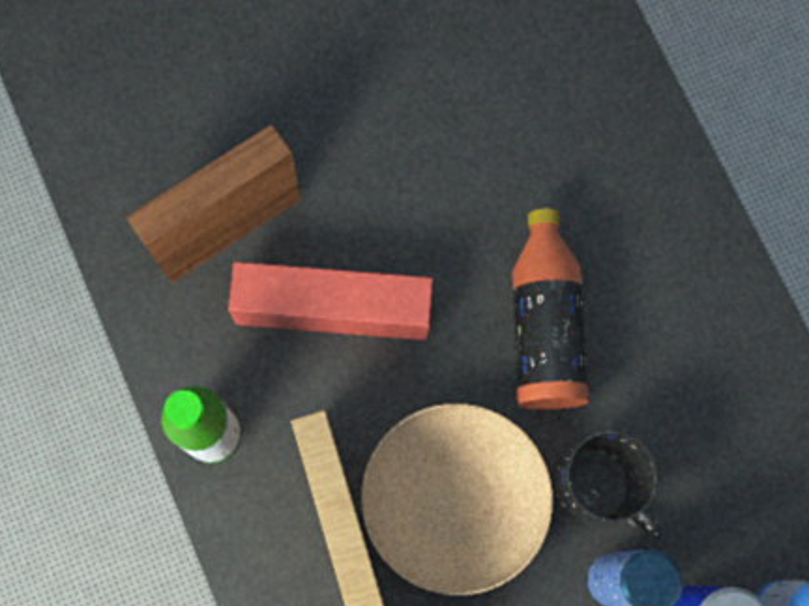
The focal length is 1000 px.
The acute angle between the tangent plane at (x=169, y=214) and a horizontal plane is 1 degree.
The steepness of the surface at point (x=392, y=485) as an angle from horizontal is 38 degrees.
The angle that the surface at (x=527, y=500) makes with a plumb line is 45 degrees.
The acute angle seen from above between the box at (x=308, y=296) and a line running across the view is 4 degrees.
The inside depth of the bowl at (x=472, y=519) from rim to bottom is 52 mm.
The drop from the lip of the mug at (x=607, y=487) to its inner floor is 81 mm.
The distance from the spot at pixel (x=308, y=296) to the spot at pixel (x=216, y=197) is 126 mm.
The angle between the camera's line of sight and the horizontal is 75 degrees.
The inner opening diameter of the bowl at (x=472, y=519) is 172 mm.
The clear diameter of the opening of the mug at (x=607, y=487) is 78 mm.
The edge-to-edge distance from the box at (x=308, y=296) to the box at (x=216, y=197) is 36 mm.
